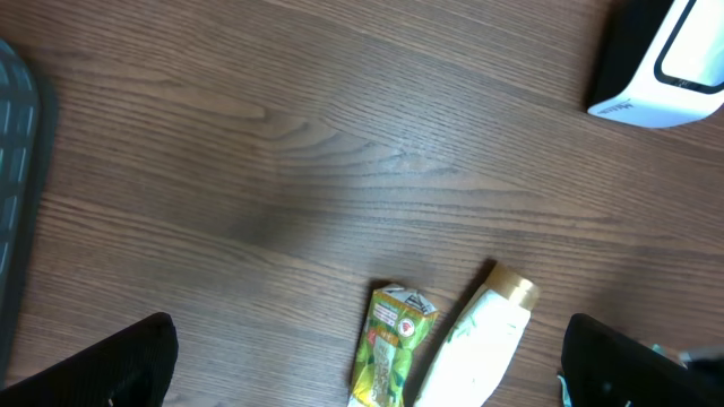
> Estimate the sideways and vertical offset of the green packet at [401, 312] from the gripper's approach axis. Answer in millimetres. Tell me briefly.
Move 32 mm right and 150 mm down.
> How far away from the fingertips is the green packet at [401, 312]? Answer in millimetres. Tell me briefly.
Close to 231 mm.
